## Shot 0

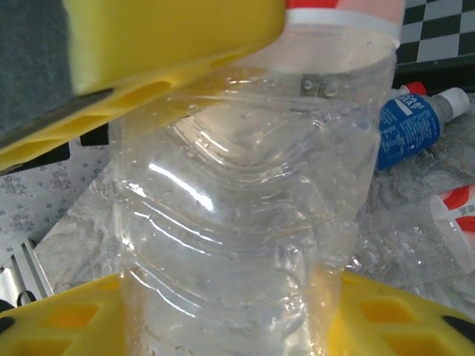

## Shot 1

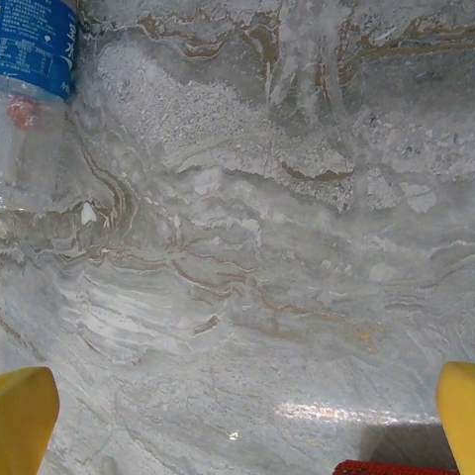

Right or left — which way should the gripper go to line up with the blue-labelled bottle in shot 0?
right
